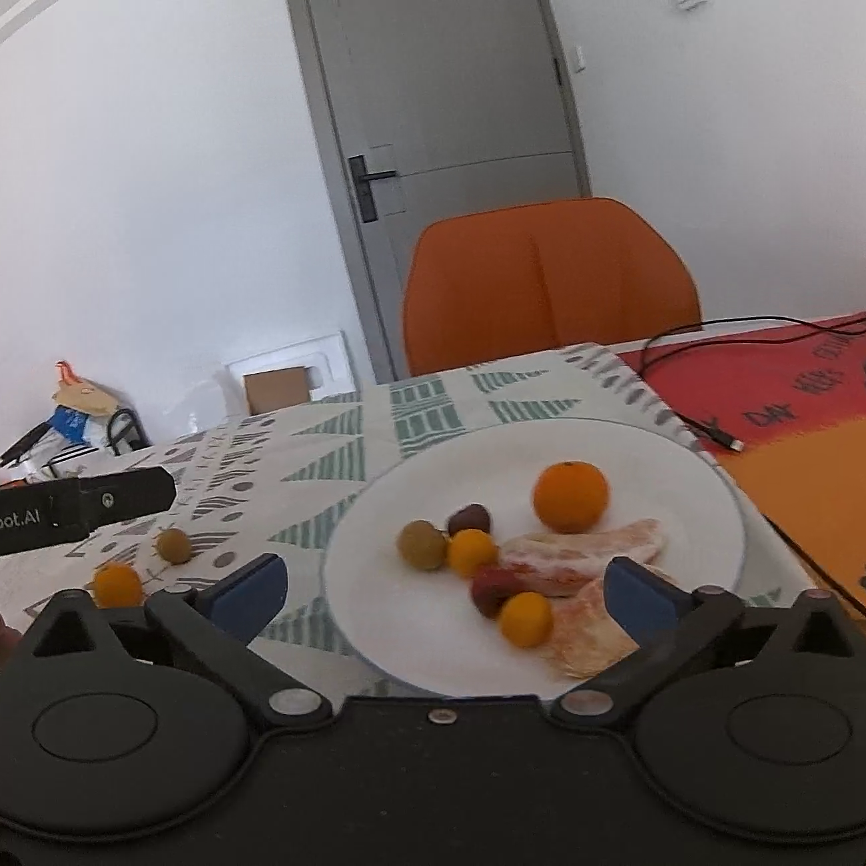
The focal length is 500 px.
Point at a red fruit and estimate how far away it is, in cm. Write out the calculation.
Position in the image: (493, 587)
Opposite edges: (474, 605), (512, 571)
Size in pixels = sqrt((512 - 474)^2 + (605 - 571)^2) = 51 px
Actual size: about 2.4 cm
Distance = focal length * actual size / size in pixels = 500 * 2.4 / 51 = 23.5 cm
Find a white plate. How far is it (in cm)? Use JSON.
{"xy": [412, 623], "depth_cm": 22.5}
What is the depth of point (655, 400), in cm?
35.6
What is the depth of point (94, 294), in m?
1.520
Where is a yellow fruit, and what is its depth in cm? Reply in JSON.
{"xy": [526, 621], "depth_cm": 19.9}
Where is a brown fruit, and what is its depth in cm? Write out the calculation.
Position in the image: (474, 515)
Opposite edges: (447, 522), (490, 518)
Size in pixels = sqrt((490 - 447)^2 + (522 - 518)^2) = 43 px
Actual size: about 2.4 cm
Distance = focal length * actual size / size in pixels = 500 * 2.4 / 43 = 27.9 cm
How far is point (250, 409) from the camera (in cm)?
173.0
